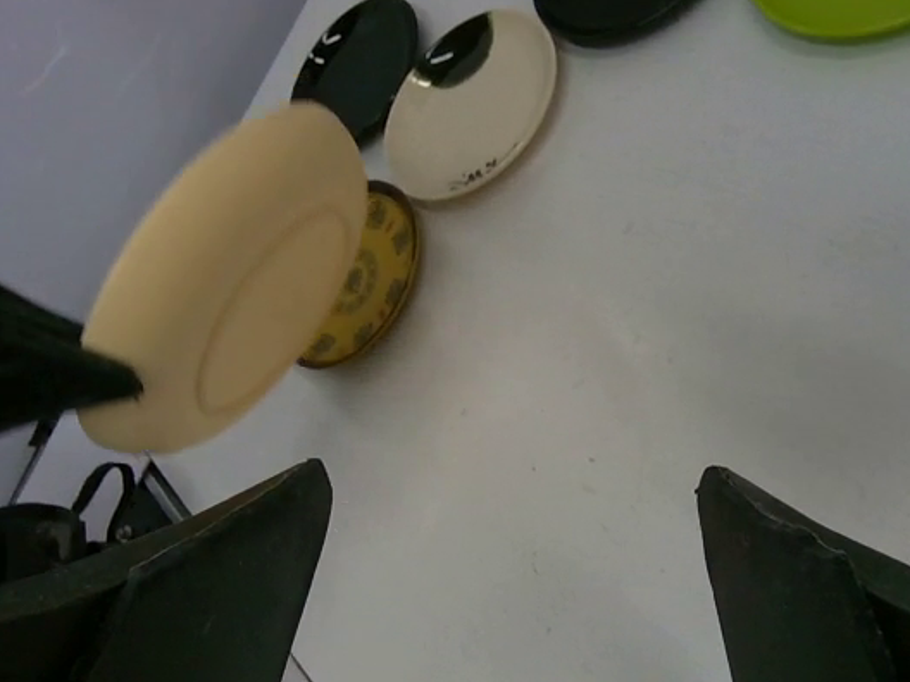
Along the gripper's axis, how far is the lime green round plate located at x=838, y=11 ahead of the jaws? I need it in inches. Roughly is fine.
About 12 in.

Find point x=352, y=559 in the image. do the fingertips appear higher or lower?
Higher.

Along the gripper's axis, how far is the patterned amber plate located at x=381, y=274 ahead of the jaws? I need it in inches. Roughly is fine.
About 12 in.

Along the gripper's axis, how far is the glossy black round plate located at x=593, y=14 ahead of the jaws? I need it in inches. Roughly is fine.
About 16 in.

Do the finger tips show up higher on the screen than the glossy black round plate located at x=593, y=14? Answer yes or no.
No.

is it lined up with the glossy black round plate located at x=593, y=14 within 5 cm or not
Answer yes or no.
No.

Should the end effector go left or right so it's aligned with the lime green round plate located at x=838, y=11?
Right.

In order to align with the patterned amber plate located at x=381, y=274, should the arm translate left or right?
Left.

